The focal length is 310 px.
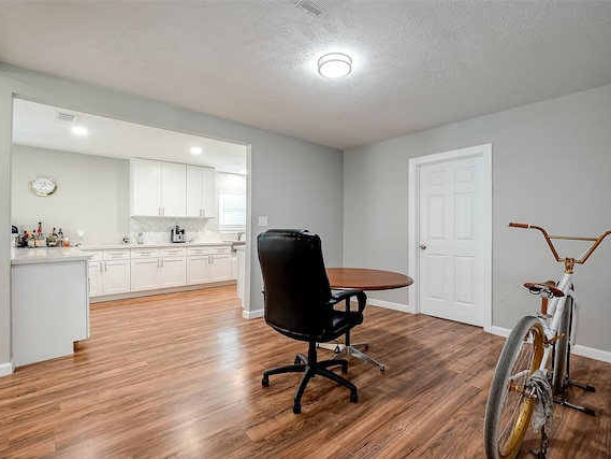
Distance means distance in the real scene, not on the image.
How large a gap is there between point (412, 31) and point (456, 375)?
2.48 metres

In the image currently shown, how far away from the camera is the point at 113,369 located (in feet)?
8.22

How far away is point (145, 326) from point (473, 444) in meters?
3.43

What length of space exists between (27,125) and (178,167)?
2.19m

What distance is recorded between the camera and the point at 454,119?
139 inches

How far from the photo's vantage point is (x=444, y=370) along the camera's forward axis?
2430 mm

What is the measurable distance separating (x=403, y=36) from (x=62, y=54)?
8.09 ft

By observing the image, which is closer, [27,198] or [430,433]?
[430,433]

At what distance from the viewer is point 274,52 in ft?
7.25

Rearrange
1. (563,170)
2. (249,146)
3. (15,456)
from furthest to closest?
(249,146) > (563,170) > (15,456)

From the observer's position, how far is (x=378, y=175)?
4.54 m

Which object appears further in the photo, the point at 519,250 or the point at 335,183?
the point at 335,183

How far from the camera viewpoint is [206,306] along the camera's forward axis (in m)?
4.50

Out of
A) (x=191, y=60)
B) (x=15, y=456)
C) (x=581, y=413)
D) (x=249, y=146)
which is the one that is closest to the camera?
(x=15, y=456)

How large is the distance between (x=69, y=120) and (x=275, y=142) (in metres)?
2.45

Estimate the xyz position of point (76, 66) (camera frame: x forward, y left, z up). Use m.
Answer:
(2.46, 1.81, 1.30)

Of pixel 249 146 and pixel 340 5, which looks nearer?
pixel 340 5

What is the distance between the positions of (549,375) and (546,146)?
7.06 ft

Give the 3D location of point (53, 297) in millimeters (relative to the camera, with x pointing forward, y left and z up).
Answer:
(2704, 2193, -589)

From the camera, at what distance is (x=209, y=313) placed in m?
4.16

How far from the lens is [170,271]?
5.39 m

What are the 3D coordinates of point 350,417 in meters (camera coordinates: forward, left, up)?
(1.82, -0.27, -1.13)

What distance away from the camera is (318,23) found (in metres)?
1.89
